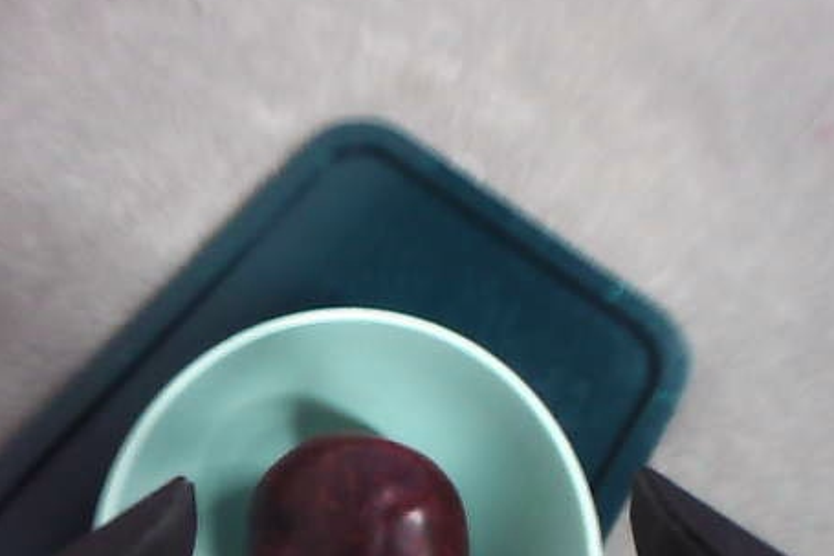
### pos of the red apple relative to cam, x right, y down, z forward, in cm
(-1.5, 5.4, 20.1)

